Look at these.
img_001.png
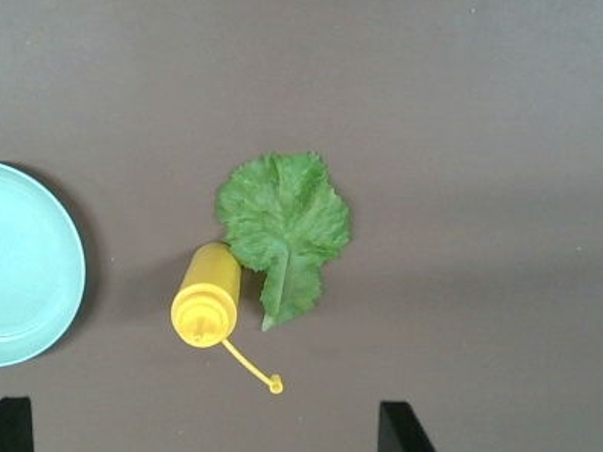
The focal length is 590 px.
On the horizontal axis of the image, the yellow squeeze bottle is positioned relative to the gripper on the left.
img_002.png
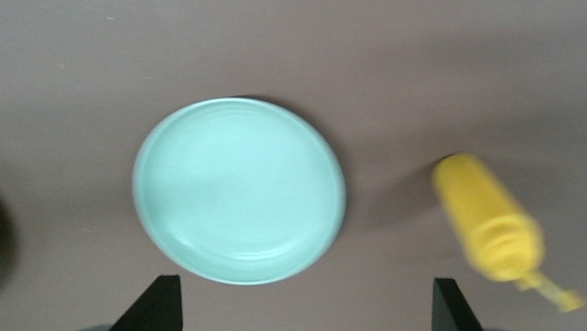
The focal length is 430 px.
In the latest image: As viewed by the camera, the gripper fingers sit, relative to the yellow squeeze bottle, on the left.
